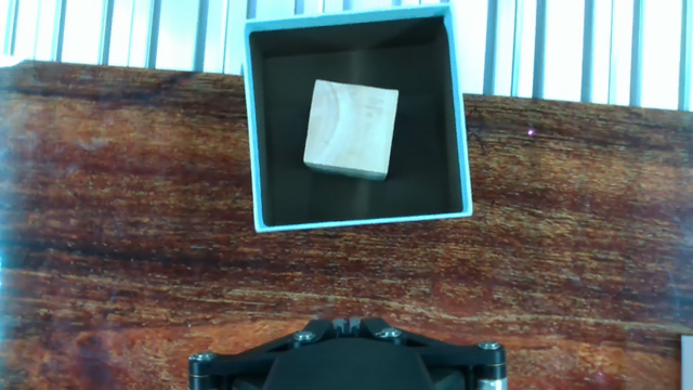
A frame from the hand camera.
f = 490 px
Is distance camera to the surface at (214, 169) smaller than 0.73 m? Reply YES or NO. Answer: YES
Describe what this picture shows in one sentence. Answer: A pale wooden cube sits inside an open light blue box with a dark interior on a dark brown wood-grain surface, with part of a black gripper at the bottom edge.
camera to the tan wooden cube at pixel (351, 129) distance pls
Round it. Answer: about 0.34 m
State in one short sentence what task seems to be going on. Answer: A robot gripper seems to be picking a block from a box or placing one into it.
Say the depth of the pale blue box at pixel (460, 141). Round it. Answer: about 0.34 m
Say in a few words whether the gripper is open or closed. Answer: Can't tell; its fingertips aren't clearly visible.
